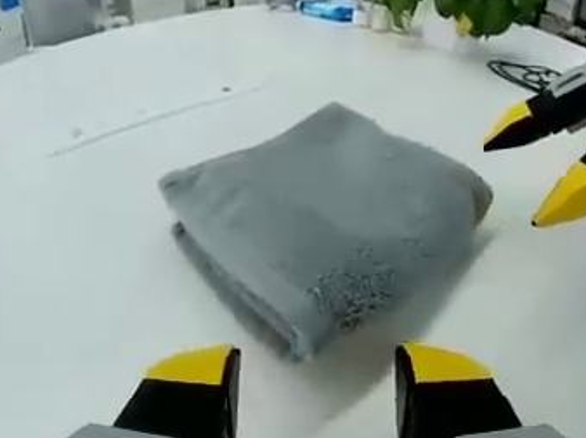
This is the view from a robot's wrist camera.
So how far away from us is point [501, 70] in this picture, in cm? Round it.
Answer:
61 centimeters
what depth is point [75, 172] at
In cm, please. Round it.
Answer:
31 centimeters
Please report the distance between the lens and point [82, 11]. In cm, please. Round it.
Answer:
175 centimeters
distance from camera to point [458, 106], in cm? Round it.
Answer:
45 centimeters
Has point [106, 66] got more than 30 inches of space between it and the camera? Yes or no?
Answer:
no
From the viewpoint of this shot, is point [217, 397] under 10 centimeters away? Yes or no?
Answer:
yes
